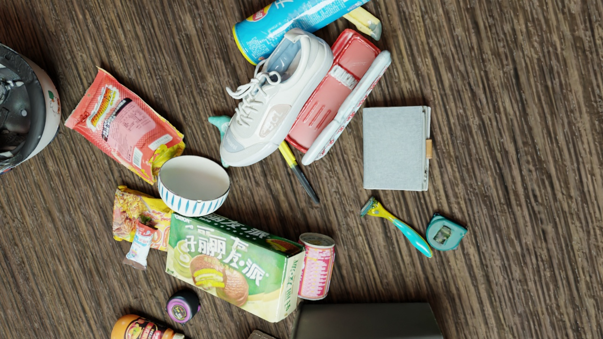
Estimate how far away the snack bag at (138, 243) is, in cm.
76.2
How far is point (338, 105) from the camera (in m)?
0.603
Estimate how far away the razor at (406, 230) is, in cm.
69.6
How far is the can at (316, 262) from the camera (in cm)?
71.9
